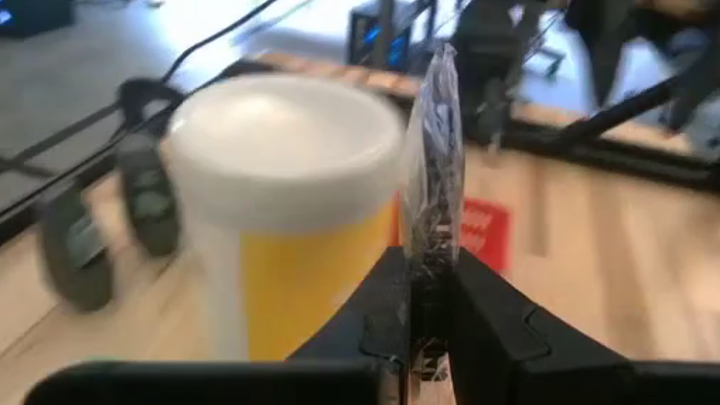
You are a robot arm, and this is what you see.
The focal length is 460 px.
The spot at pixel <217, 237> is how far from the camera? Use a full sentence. Looking through the camera, the spot at pixel <217, 237> is about 0.195 m away.
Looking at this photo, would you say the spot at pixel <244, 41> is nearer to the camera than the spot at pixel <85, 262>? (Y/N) N
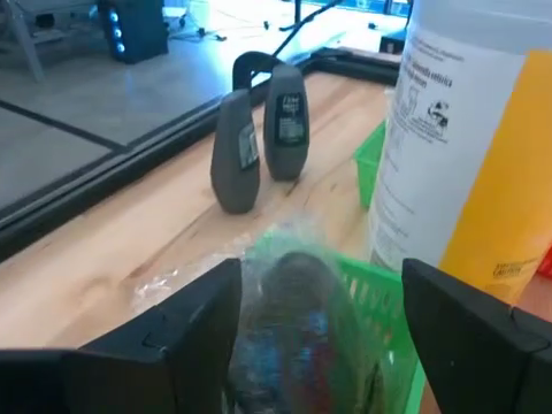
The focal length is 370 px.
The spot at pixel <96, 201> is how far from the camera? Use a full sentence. Looking through the camera, the spot at pixel <96, 201> is about 0.364 m away.
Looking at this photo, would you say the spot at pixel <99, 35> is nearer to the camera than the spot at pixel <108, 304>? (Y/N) N
